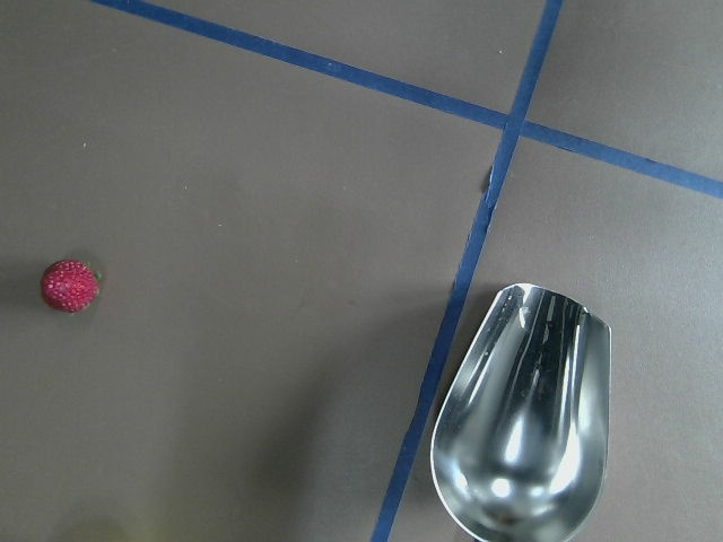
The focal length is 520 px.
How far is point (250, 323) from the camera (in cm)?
32.9
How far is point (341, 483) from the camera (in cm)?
32.7
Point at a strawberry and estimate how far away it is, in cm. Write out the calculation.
Position in the image: (69, 287)
Edges: (49, 267), (87, 305)
Size in the image = √((87 − 49)² + (305 − 267)²) = 54 px
Actual size ≈ 3.1 cm
Distance from the camera = focal length × actual size ÷ size in the image = 520 × 3.1 ÷ 54 = 29.9 cm
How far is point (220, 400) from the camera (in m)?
0.329
